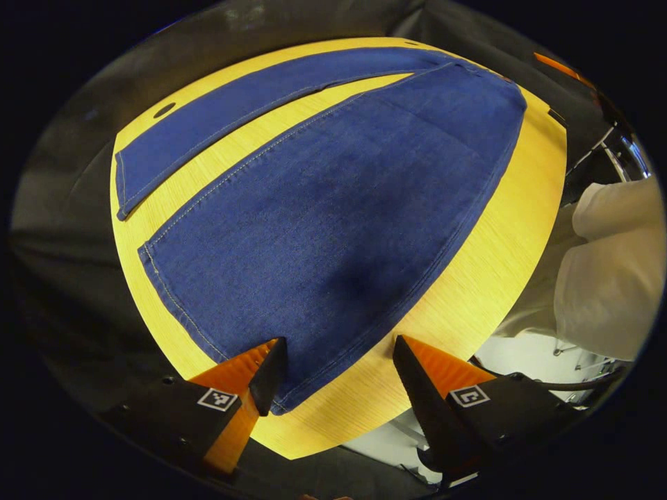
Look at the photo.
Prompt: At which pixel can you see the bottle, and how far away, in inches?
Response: Can't see any bottle.

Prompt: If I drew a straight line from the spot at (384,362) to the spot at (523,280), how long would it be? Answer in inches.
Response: 5.8

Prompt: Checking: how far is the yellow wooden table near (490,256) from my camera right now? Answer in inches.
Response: 5.9

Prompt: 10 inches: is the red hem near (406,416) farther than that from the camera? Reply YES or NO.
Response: Can't see any red hem.

